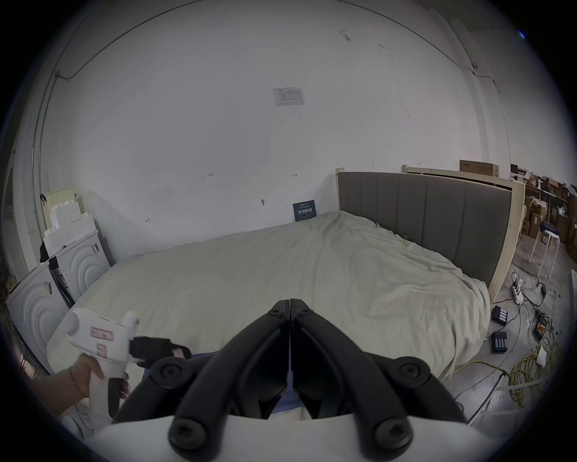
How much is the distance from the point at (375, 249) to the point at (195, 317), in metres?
Looks like 0.707 m.
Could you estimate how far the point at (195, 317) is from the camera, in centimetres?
About 45.1 cm.
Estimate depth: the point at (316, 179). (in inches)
That's 50.8 in.
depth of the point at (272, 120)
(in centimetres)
I'd say 109.2 cm.
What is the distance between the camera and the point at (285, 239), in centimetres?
Looks like 93.9 cm.
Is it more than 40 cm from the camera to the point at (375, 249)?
Yes
